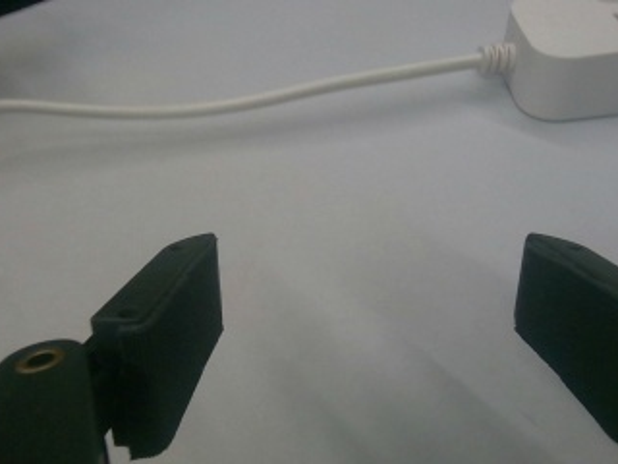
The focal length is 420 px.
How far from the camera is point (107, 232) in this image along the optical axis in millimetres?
194

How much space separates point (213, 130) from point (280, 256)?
10.4 centimetres

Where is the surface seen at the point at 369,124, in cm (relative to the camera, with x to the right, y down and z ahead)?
(3.1, -5.4, 21.1)

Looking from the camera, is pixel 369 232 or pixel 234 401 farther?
pixel 369 232

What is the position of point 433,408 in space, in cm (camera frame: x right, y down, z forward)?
(3.5, 5.0, 11.7)

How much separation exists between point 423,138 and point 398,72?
34 millimetres

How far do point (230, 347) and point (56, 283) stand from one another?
8.8cm

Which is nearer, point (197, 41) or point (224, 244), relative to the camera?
point (224, 244)

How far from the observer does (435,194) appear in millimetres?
171

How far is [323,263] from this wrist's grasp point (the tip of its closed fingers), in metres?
0.047

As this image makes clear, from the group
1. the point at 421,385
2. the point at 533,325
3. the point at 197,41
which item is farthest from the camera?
the point at 197,41

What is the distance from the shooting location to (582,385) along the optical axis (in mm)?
75

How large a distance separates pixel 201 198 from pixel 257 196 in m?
0.027

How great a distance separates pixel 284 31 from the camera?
307 millimetres

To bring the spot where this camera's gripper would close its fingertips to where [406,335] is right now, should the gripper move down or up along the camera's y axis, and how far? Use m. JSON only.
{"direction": "down", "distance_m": 0.027}

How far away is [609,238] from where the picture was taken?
142mm

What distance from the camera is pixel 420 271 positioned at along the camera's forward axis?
0.485ft

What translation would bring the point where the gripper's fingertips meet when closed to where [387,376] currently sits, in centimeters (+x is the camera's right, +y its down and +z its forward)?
(1.1, 3.7, 1.4)

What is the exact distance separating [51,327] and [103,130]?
0.140 metres

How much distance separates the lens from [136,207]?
0.202 metres

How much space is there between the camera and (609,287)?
6.9cm

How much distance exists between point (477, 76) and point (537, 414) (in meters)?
0.176

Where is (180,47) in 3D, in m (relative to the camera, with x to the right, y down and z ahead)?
(-0.097, -0.141, 0.322)

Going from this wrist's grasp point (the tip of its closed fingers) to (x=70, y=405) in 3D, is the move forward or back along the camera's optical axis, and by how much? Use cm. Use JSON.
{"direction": "back", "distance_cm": 6.0}

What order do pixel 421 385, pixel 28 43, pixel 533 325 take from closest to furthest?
pixel 533 325, pixel 421 385, pixel 28 43

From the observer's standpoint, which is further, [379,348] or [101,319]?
[379,348]

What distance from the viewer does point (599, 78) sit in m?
0.166
